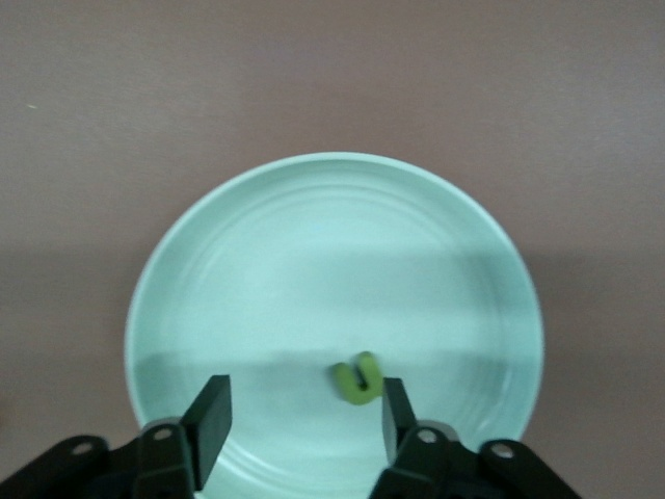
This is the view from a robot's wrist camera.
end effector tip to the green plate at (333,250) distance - 7.2 centimeters
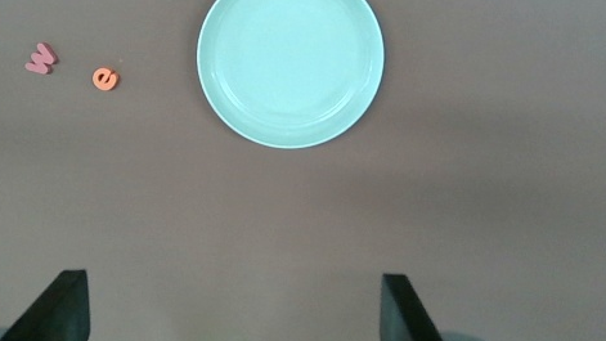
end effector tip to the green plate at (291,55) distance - 40.0 centimeters
